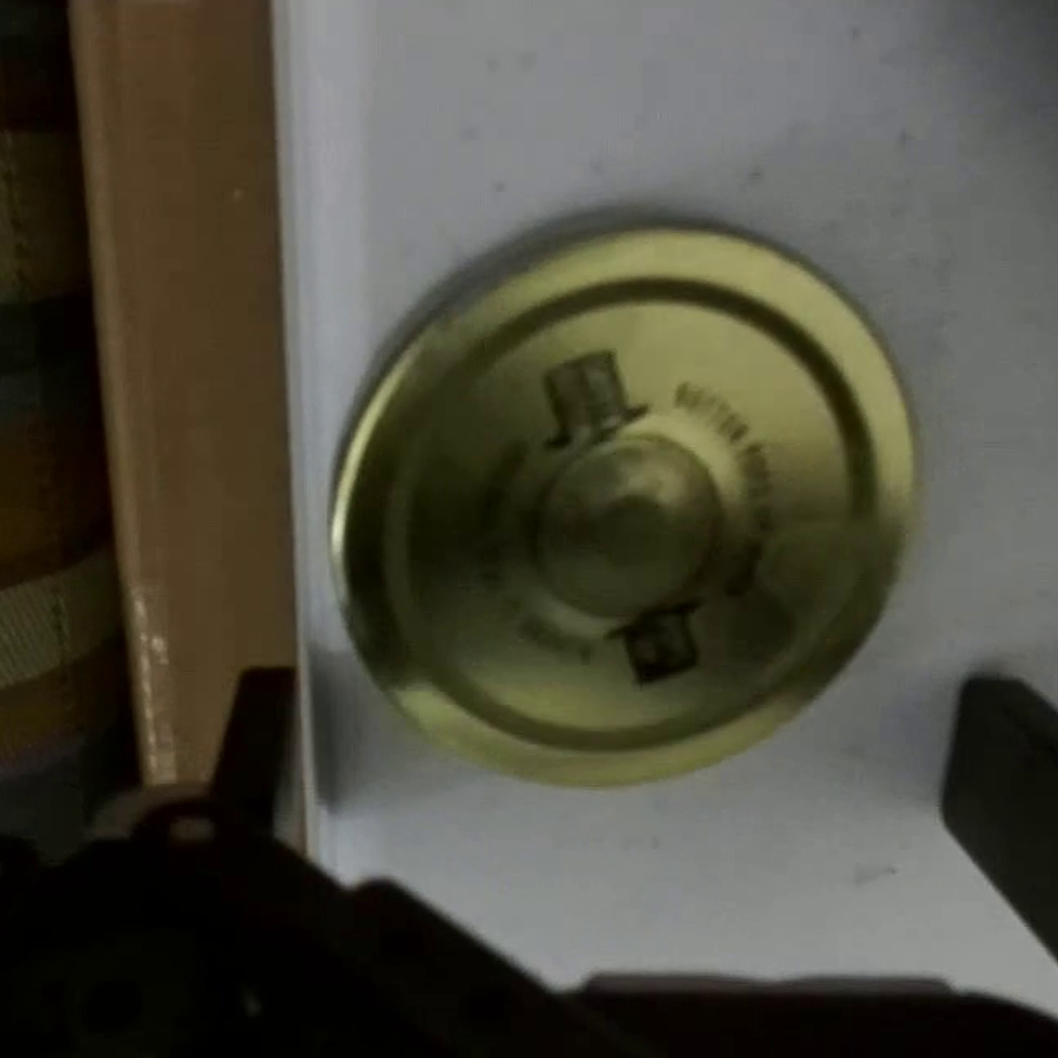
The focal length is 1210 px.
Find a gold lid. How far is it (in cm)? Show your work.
Position in the image: (621, 501)
Opposite edges: (356, 643), (892, 375)
Size in pixels = √((892 - 356)² + (643 - 375)²) = 599 px
True size ≈ 6.7 cm
Depth = focal length × true size / size in pixels = 1210 × 6.7 / 599 = 13.5 cm
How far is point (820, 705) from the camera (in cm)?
15.7
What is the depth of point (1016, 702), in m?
0.147
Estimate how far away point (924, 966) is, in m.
0.175
